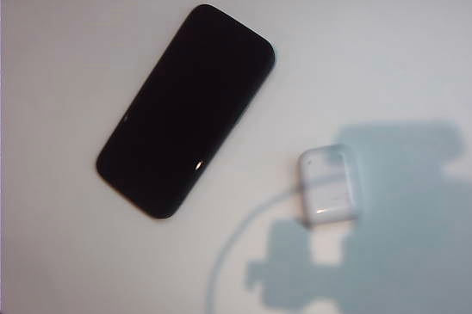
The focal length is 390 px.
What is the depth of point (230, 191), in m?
0.310
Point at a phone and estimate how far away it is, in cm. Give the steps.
Location: (217, 62)
Endpoints: (127, 197), (241, 24)
Span in pixels = √((241 - 127)² + (197 - 24)²) = 207 px
Actual span ≈ 16.4 cm
Distance = focal length · actual span / span in pixels = 390 · 16.4 / 207 = 30.9 cm
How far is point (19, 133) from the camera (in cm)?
35.4
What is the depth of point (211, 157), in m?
0.308
